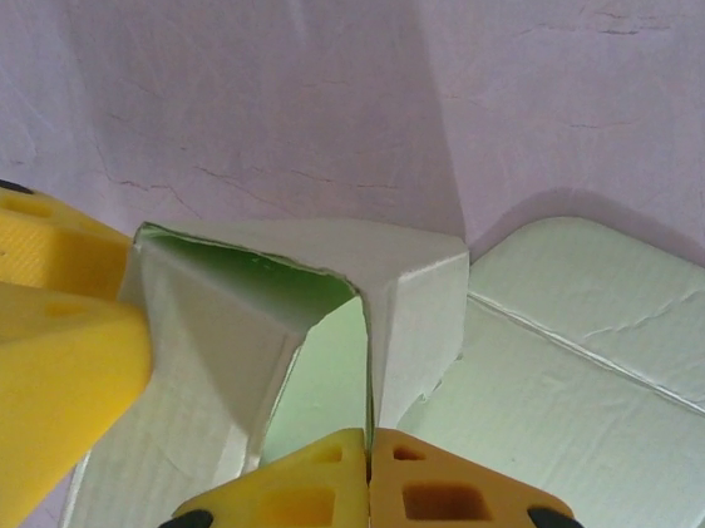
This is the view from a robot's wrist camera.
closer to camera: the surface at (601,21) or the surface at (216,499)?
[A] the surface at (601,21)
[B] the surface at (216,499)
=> B
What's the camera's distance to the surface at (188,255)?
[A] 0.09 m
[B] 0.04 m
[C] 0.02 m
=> A
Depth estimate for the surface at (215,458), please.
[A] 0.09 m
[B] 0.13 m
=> A
